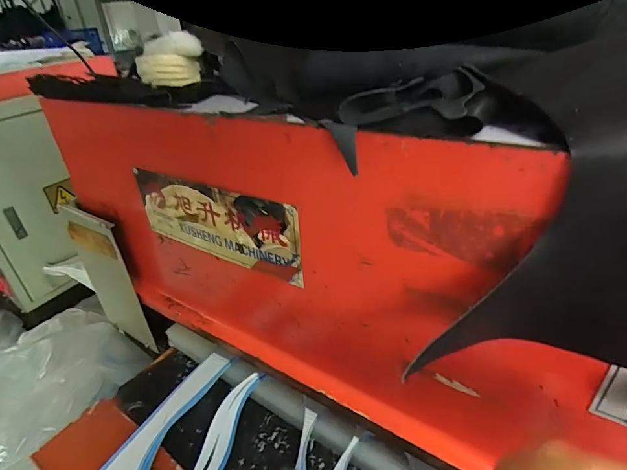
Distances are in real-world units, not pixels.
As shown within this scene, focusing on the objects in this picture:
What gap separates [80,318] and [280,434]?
84.9 cm

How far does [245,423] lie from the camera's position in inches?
21.35

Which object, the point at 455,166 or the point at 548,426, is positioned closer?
the point at 455,166

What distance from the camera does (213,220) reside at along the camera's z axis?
461 millimetres

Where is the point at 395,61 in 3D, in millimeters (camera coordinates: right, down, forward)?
(74, -158, 345)

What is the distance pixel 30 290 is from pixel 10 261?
0.376 feet

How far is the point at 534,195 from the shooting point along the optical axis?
10.02 inches

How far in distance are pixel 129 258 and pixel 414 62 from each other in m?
0.53

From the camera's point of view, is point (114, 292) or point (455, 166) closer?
point (455, 166)

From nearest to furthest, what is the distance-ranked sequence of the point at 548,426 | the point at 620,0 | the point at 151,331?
the point at 620,0 → the point at 548,426 → the point at 151,331

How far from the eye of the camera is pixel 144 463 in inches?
18.08

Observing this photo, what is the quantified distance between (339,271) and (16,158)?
3.147 ft

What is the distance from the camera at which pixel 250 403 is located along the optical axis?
1.866ft

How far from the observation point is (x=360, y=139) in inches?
11.64

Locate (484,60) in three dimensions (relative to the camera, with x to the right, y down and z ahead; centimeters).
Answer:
(14.4, -14.7, 32.7)

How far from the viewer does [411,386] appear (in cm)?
50.3

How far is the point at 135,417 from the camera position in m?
0.56

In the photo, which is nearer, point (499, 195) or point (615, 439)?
point (499, 195)

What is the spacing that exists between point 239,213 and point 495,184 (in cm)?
26.6

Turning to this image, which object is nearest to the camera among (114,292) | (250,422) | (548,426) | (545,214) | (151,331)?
(545,214)

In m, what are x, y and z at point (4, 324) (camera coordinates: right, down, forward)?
(-1.033, 0.300, 1.185)

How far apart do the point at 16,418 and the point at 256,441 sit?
40.9 cm

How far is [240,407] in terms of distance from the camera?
1.743ft
